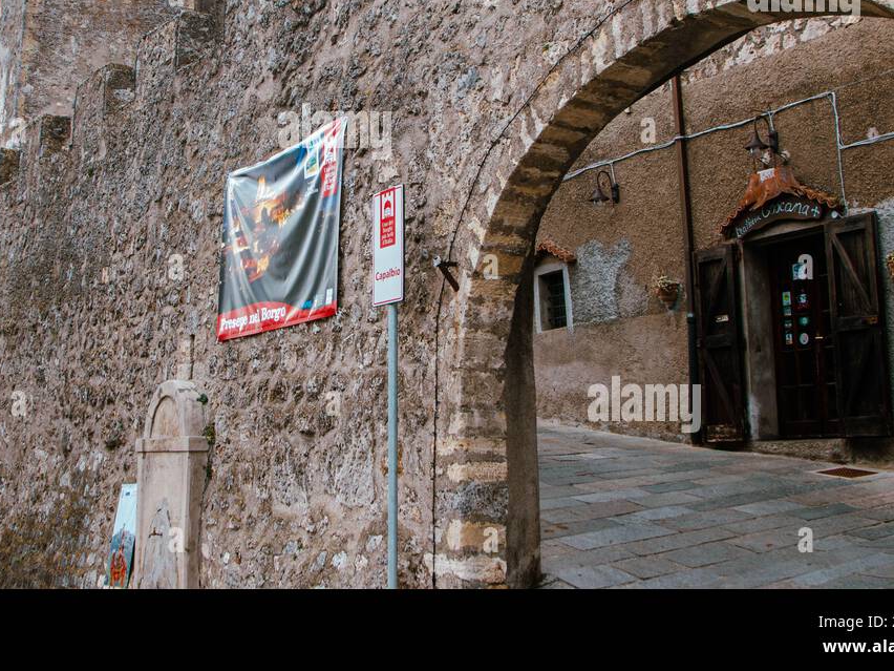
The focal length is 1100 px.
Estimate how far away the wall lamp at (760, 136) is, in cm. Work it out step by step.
Edges: (761, 118), (761, 158)
Physical span ~ 30.9 cm
Apparent span = 158 - 118 = 40 px
Distance = focal length * physical span / apparent span = 1100 * 30.9 / 40 = 849.8 cm
